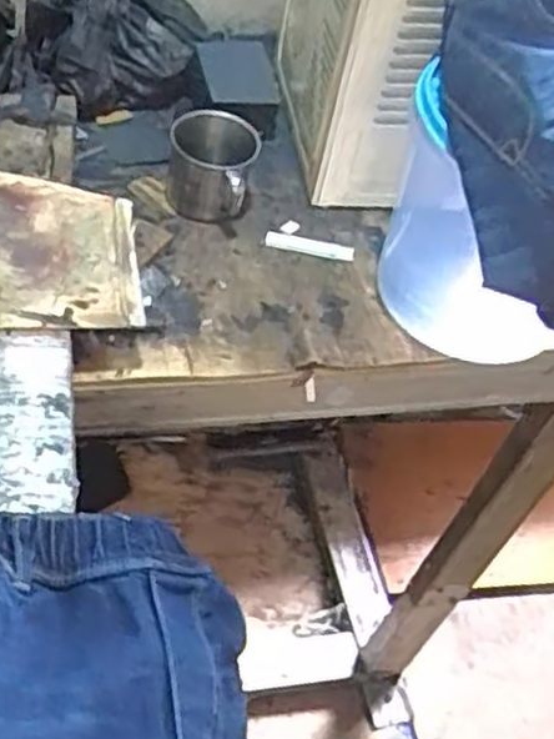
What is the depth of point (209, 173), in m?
0.794
